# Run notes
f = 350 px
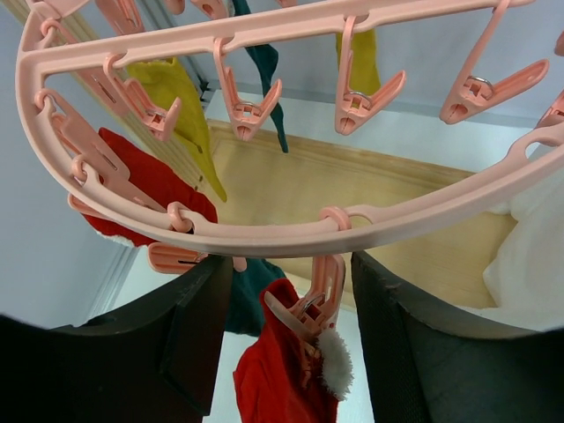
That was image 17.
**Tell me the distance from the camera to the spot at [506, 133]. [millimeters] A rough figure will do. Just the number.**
562

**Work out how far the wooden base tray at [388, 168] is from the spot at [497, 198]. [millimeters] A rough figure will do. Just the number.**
448

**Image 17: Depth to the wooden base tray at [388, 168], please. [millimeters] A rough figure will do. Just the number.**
535

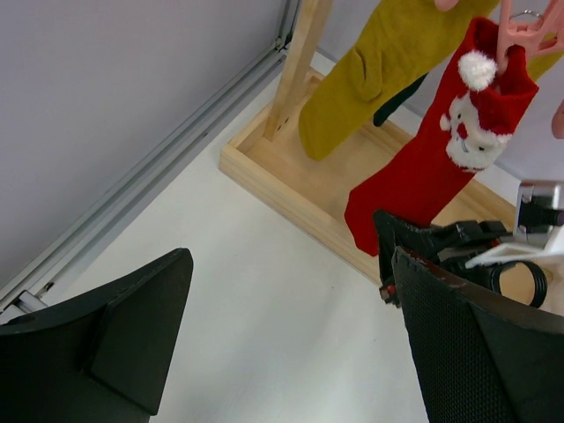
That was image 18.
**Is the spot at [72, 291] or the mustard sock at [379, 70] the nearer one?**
mustard sock at [379, 70]

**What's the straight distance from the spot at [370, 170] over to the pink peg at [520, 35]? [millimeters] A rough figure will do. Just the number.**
391

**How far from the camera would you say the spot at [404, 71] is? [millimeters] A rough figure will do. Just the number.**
312

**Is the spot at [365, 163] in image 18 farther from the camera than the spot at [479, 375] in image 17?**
Yes.

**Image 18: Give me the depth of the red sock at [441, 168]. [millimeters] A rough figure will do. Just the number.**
257

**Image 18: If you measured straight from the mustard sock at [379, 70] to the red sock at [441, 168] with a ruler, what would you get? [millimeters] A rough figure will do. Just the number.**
121

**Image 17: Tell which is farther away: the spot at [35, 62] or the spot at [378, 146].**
spot at [378, 146]

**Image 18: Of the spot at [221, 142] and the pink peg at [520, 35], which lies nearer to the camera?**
pink peg at [520, 35]

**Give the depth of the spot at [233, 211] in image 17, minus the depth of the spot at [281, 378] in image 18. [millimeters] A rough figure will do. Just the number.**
185

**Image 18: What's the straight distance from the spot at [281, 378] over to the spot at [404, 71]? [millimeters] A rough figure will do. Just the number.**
356

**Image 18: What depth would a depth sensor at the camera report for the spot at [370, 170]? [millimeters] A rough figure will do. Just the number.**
570

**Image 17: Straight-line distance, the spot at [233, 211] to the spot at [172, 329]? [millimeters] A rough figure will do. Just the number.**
516

